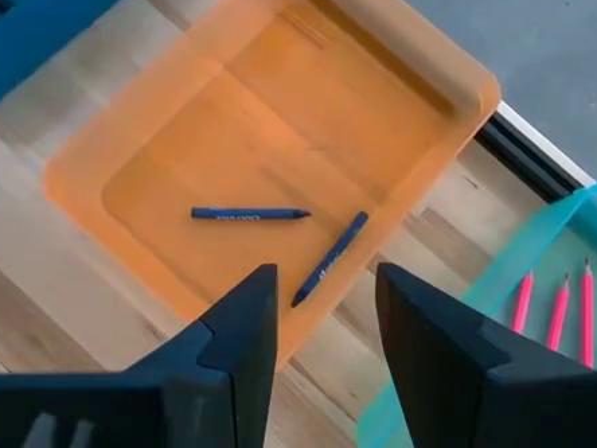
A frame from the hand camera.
<question>Which direction, right or left, would the pink pencil at x=561, y=300 travel in this view if relocated to the gripper's other side?</question>
<answer>Left</answer>
<question>Would the NumPy slice img[:, img.shape[1] // 2:] include the pink stick at x=588, y=273?</question>
<answer>Yes</answer>
<question>From the viewpoint of someone looking back toward the camera, is the blue crayon at x=352, y=230 left of the pink pencil at x=561, y=300?</question>
<answer>No</answer>
